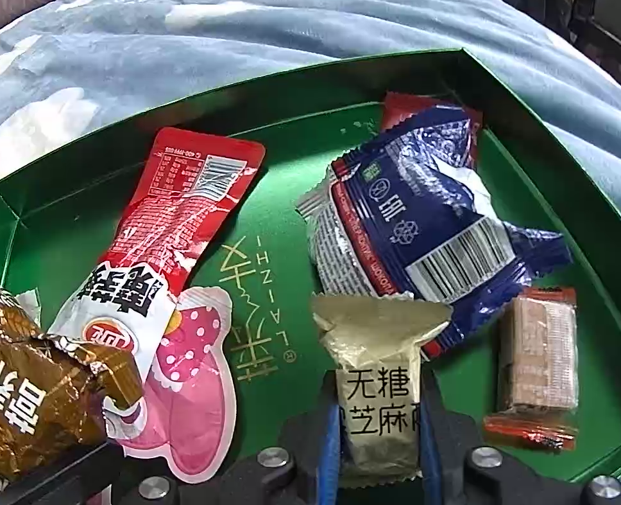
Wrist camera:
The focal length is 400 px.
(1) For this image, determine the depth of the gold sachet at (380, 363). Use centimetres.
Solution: 9.8 centimetres
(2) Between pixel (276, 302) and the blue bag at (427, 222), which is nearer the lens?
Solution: The blue bag at (427, 222)
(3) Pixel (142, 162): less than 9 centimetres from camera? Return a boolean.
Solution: False
